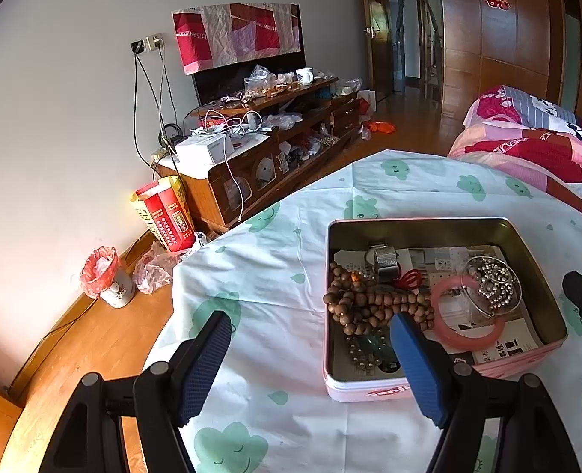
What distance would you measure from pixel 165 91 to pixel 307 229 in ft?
4.125

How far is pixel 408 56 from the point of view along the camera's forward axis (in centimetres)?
361.2

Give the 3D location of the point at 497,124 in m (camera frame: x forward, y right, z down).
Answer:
(0.679, 0.745, -0.423)

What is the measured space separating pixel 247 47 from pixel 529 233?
4.956 ft

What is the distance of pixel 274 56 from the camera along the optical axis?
52.83 inches

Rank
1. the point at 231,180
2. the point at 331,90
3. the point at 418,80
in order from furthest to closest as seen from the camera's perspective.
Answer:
the point at 418,80, the point at 331,90, the point at 231,180

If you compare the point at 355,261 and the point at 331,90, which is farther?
the point at 331,90

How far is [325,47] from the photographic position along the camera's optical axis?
6.044 ft

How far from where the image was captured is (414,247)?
0.840 ft

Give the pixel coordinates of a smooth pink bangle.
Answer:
(470,336)

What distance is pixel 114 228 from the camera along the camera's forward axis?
1.128 meters

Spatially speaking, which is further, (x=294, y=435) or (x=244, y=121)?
(x=244, y=121)

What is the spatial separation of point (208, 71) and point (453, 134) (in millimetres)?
2219

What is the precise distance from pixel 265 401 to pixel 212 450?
0.055 m

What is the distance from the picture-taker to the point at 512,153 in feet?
1.784

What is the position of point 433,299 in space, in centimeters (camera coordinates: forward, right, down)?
(20.4, 12.6, 5.6)

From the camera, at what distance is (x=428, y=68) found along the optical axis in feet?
11.011

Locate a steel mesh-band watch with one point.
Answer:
(382, 259)

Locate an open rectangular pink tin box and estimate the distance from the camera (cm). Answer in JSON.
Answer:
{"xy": [521, 359], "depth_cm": 11.3}

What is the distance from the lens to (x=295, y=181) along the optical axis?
1.456m
